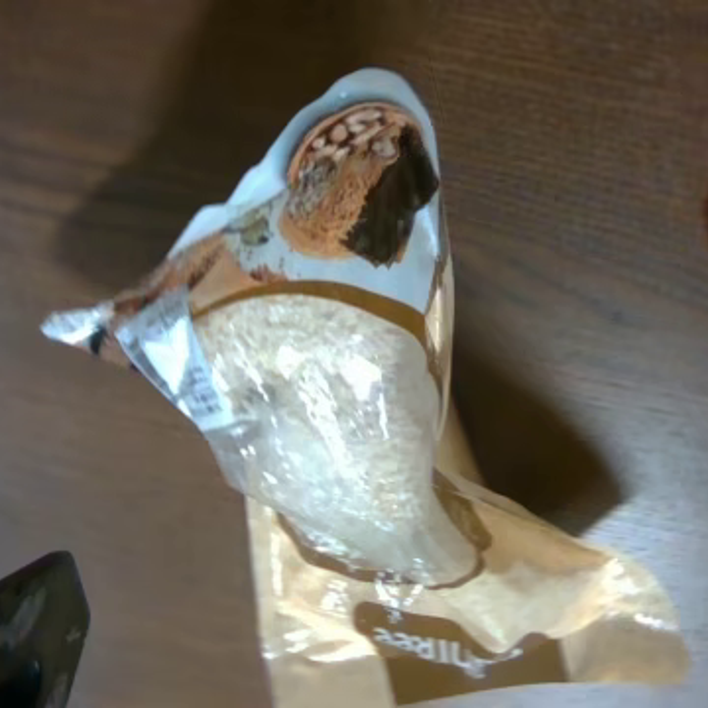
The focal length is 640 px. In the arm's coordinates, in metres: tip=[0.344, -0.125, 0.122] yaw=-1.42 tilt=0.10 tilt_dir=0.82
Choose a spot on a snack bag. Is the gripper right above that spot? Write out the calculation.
Snack bag: pixel (439, 561)
Where the gripper would land: (440, 409)
Error right in the picture ≈ 0.001 m
Error up in the picture ≈ -0.040 m
Picture right, in the arm's axes = (cos(yaw), sin(yaw)) = (cos(-1.42), sin(-1.42)) = (0.150, -0.989)
Picture up, in the arm's axes = (-sin(yaw), cos(yaw)) = (0.989, 0.150)
Move = error right × picture right + error up × picture up = 0.001 × (0.150, -0.989) + (-0.040) × (0.989, 0.150) = (-0.039, -0.007) m
Target = tip + move = (0.344, -0.125) + (-0.039, -0.007) = (0.305, -0.132) m
Length of the move = √((-0.039)² + (-0.007)²) = 0.040 m
Lined up (within 0.02 m)? 0.040 ≥ 0.02, so no
